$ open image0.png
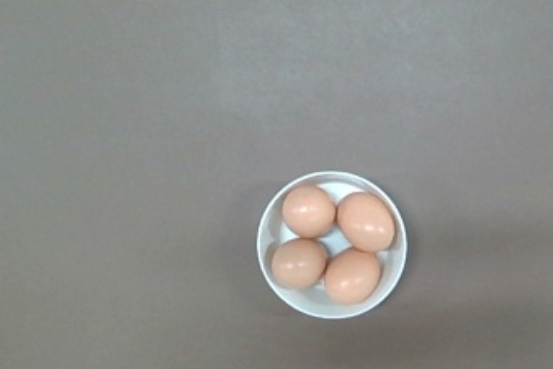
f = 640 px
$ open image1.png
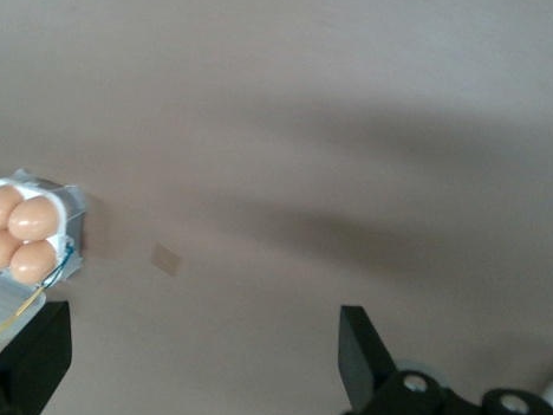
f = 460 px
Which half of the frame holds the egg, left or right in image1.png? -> left
